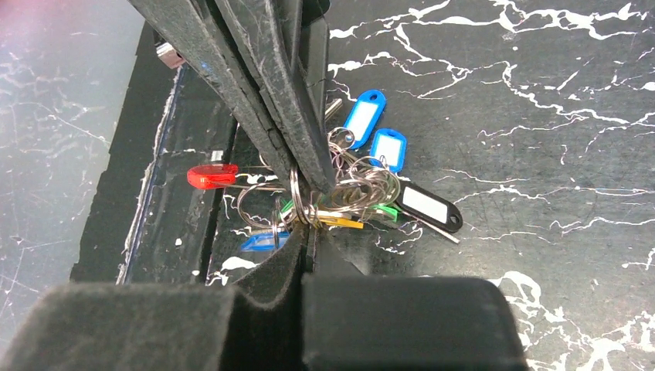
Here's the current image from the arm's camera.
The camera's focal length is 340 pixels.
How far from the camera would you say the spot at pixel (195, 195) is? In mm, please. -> I'd say 268 mm.
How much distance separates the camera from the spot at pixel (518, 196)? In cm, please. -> The depth is 20.5 cm.
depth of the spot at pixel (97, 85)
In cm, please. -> I'd estimate 33.5 cm.
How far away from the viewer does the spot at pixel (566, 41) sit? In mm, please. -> Maybe 226 mm.
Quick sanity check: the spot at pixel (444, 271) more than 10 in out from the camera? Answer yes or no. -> no
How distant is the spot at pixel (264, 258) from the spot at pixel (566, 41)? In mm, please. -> They're about 256 mm apart.
